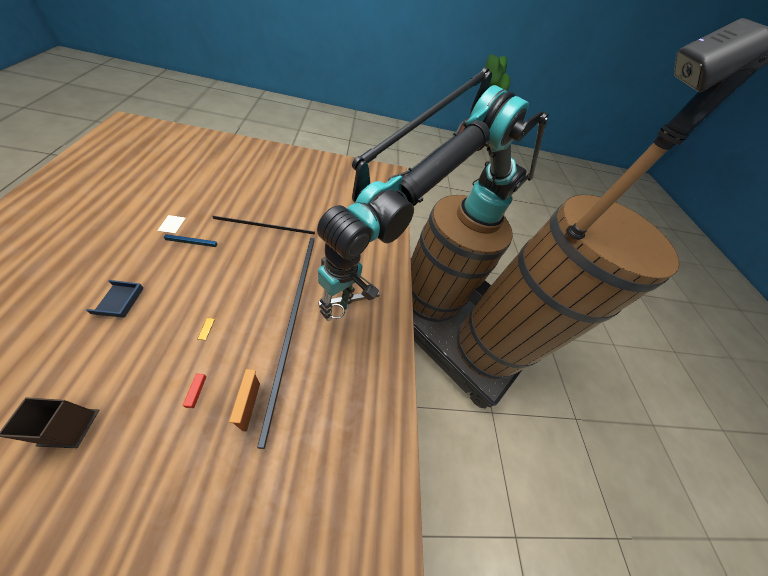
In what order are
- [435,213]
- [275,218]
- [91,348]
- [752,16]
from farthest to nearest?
[752,16]
[435,213]
[275,218]
[91,348]

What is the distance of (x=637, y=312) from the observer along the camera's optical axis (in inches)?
85.83

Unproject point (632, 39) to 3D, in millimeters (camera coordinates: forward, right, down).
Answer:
(2711, 2371, -2371)

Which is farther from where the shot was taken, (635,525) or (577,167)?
(577,167)

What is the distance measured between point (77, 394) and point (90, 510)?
222 millimetres

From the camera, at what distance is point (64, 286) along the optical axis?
0.69m

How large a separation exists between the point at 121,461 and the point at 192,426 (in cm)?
11.7

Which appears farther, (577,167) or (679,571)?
(577,167)

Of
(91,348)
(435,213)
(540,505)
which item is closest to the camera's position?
(91,348)

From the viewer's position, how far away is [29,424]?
49.4 cm

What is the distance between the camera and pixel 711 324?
2.26 metres

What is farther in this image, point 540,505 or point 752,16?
point 752,16

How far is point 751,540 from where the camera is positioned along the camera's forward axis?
54.56 inches

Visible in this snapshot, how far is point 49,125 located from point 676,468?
4.70 meters

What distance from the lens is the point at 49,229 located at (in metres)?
0.78

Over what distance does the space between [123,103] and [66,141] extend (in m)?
0.68

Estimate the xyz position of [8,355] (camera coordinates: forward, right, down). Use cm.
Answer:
(59.0, -78.0, 14.0)

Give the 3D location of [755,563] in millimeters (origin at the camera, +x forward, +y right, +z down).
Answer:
(1331, 1740, 1290)

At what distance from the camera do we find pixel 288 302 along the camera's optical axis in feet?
2.58

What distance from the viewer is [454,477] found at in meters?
1.30

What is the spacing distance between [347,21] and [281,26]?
0.63 m

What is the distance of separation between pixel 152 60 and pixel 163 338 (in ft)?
12.60

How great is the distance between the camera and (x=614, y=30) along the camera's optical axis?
2.66m
